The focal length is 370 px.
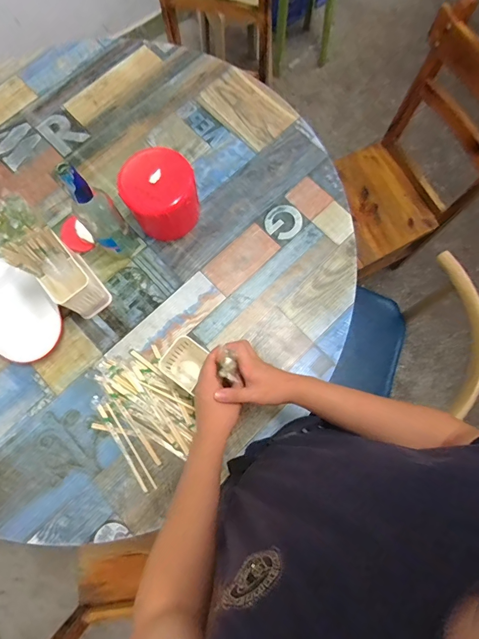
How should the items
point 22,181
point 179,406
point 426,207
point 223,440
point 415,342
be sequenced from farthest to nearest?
point 415,342 > point 426,207 > point 22,181 > point 179,406 > point 223,440

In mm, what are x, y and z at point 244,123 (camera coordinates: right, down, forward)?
(13, -475, 896)

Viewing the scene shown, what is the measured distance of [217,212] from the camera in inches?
33.18

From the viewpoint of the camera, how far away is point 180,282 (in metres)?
0.807

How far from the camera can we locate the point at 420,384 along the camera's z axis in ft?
4.809

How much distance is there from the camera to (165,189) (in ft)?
2.350

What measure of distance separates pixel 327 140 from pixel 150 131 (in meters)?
1.228

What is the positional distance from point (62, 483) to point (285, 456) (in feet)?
1.645

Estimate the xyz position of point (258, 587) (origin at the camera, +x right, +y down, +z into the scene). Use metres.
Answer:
(0.013, 0.173, 0.238)

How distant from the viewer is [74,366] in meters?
0.771

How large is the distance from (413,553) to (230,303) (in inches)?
22.41

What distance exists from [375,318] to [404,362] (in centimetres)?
49.3

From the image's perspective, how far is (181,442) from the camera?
691 mm

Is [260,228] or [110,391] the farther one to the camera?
[260,228]

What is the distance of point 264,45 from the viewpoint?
121.4cm

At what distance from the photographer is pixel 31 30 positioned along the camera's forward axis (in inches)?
58.61

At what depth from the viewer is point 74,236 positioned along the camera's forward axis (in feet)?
2.729

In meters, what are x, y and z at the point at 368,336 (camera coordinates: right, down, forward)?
(0.390, 0.051, 1.117)

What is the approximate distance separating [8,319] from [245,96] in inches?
29.96

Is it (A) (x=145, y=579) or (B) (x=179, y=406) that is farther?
(B) (x=179, y=406)

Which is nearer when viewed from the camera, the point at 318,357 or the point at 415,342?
the point at 318,357

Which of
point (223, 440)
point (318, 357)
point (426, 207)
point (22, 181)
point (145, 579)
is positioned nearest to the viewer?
point (145, 579)

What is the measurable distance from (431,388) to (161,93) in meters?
1.373
